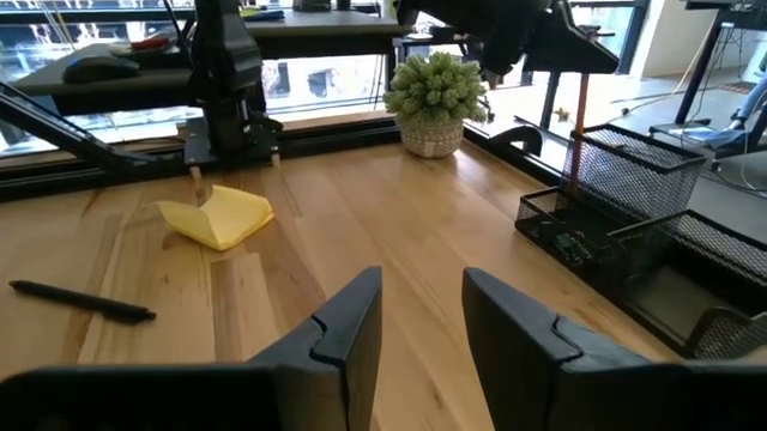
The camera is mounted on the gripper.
left/right + up/down from the gripper's centerline to the black pen
Answer in mm. A rough figure will do. Tell me briefly.

Move the gripper 221 millimetres left and 120 millimetres down.

Along the line the hand is pointing, how far ahead of the fingertips does the black pen lie in mm? A rough figure will do. Tell me briefly.

It's 158 millimetres.

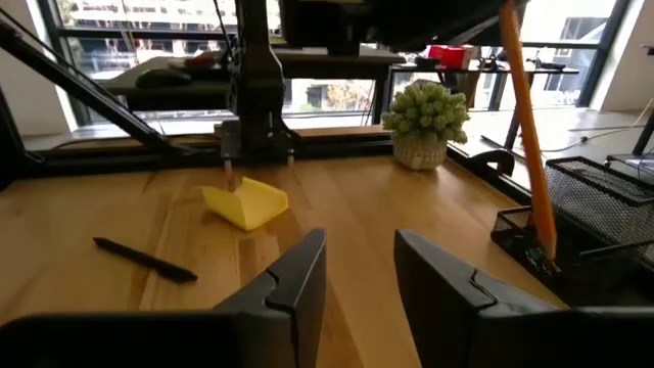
left/right + up/down from the gripper's centerline to the black pen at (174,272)
Answer in mm. A rough figure will do. Tell me briefly.

Move the gripper 169 millimetres left and 141 millimetres down.

Along the line the hand is pointing, how far ahead of the fingertips does the black pen lie in mm? A rough figure will do. Tell me briefly.

It's 179 millimetres.

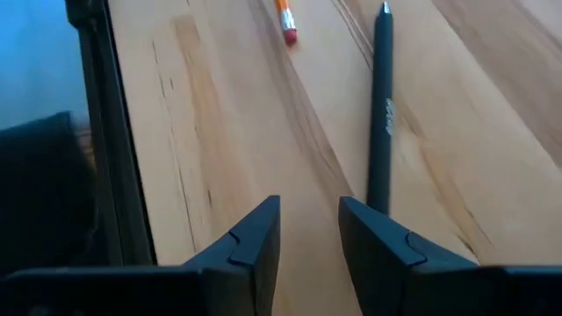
left/right + up/down from the gripper's centerline to the orange pencil
Answer in mm. A rough figure will do. Tell me briefly.

Move the gripper 11 millimetres left and 75 millimetres up.

Along the line the hand is pointing, how far ahead of the fingertips does the black pen lie in mm? A rough figure will do. Tell me briefly.

It's 45 millimetres.

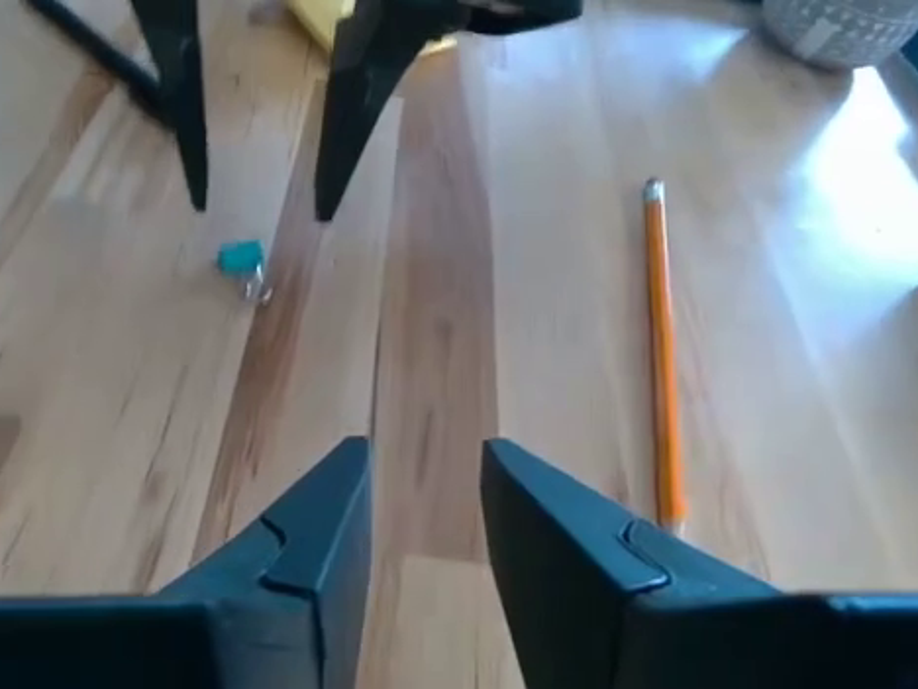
left/right + up/down from the gripper's centerline to the orange pencil
Answer in mm. A rough figure will do. Tell me briefly.

Move the gripper 85 millimetres right and 59 millimetres down.

Along the line the hand is pointing, how far ahead of the fingertips does the orange pencil lie in mm? A rough figure will do. Tell me briefly.

It's 81 millimetres.

